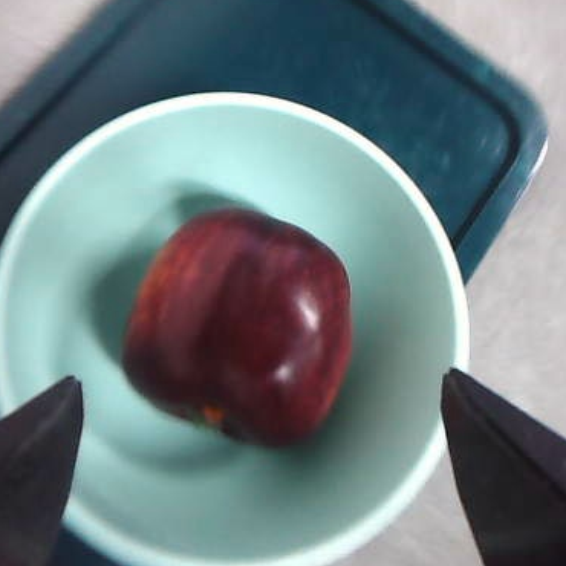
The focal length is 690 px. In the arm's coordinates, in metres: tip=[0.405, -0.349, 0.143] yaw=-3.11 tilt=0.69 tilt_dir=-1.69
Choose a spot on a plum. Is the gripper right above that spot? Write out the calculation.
Plum: pixel (240, 325)
Where the gripper would land: (239, 416)
Offset right in the image ≈ 0.000 m
Offset up in the image ≈ 0.023 m
Image right, in the arm's axes = (cos(yaw), sin(yaw)) = (cos(-3.11), sin(-3.11)) = (-1.000, -0.032)
Image up, in the arm's axes = (-sin(yaw), cos(yaw)) = (0.032, -1.000)
Move = offset right · image right + offset up · image up = 0.000 · (-1.000, -0.032) + 0.023 · (0.032, -1.000) = (0.001, -0.023) m
Target = tip + move = (0.405, -0.349) + (0.001, -0.023) = (0.406, -0.372) m
Distance to move = √(0.001² + (-0.023)²) = 0.023 m
Lined up (within 0.02 m)? 0.023 ≥ 0.02, so no
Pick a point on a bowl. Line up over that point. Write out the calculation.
Bowl: pixel (42, 302)
Where the gripper would land: (239, 416)
Offset right in the image ≈ -0.054 m
Offset up in the image ≈ 0.031 m
Image right, in the arm's axes = (cos(yaw), sin(yaw)) = (cos(-3.11), sin(-3.11)) = (-1.000, -0.032)
Image up, in the arm's axes = (-sin(yaw), cos(yaw)) = (0.032, -1.000)
Move = offset right · image right + offset up · image up = -0.054 · (-1.000, -0.032) + 0.031 · (0.032, -1.000) = (0.055, -0.029) m
Target = tip + move = (0.405, -0.349) + (0.055, -0.029) = (0.460, -0.378) m
Distance to move = √(0.055² + (-0.029)²) = 0.062 m
Lined up already (within 0.02 m)? 0.062 ≥ 0.02, so no
